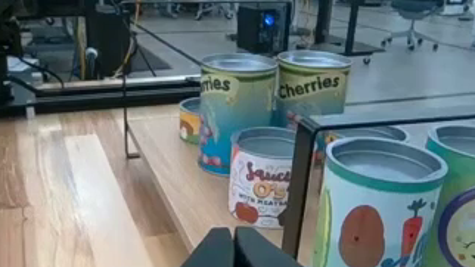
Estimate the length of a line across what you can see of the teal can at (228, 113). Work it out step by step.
Physical size: about 6.4 cm
Edges: (199, 112), (270, 116)
Apparent size = sqrt((270 - 199)^2 + (116 - 112)^2) = 71 px
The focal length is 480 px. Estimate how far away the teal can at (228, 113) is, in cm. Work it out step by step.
Depth = focal length * physical size / apparent size = 480 * 6.4 / 71 = 43.3 cm
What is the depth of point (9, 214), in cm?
47.1
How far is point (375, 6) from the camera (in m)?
4.96
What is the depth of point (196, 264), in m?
0.08
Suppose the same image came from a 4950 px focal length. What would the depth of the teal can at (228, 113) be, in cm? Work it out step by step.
Depth = focal length * physical size / apparent size = 4950 * 6.4 / 71 = 446.2 cm
